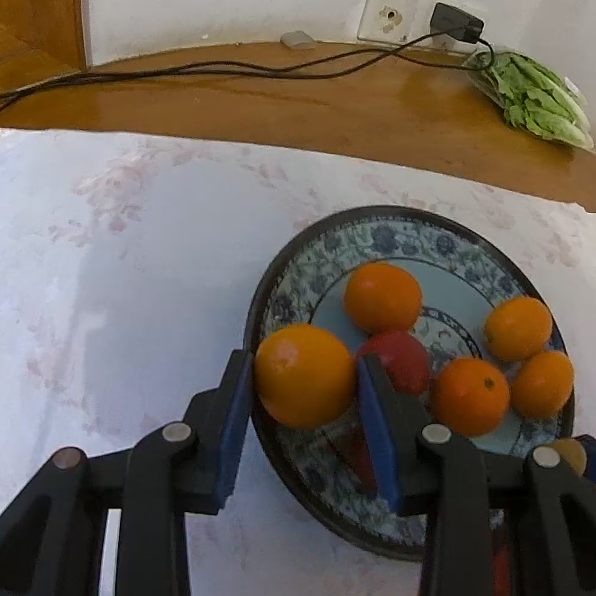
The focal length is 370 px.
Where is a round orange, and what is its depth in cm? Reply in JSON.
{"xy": [383, 297], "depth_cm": 15.0}
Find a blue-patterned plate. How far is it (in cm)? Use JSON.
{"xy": [463, 275], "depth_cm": 20.1}
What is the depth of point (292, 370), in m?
0.110
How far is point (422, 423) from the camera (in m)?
0.083
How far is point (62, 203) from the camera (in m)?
0.179
